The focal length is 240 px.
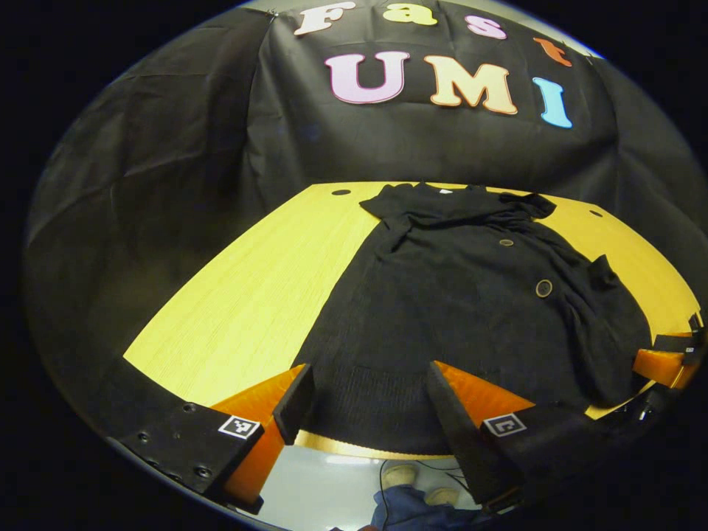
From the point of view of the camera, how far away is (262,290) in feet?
0.846

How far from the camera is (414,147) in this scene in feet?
2.270

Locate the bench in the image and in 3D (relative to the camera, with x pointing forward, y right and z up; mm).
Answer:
(245, 295), at (254, -128, -39)

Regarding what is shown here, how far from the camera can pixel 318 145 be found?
753 mm

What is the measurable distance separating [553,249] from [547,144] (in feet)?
2.055

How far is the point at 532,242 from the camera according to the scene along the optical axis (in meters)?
0.250

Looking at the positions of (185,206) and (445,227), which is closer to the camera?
(445,227)

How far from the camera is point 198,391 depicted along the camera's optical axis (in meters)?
0.141

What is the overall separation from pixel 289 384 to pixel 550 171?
37.15 inches

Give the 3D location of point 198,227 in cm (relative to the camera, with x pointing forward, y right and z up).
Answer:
(58.7, -47.3, 13.0)

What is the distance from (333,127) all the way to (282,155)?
23.7 centimetres

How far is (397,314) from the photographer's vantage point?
0.204 metres

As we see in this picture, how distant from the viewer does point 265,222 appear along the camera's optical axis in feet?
1.478

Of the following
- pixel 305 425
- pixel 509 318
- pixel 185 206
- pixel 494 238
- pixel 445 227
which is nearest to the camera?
pixel 305 425

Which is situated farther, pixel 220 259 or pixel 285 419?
pixel 220 259

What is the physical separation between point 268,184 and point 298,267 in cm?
72.8

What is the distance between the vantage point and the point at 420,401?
0.128m

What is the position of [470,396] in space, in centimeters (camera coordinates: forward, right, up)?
(8.8, 5.6, -7.4)
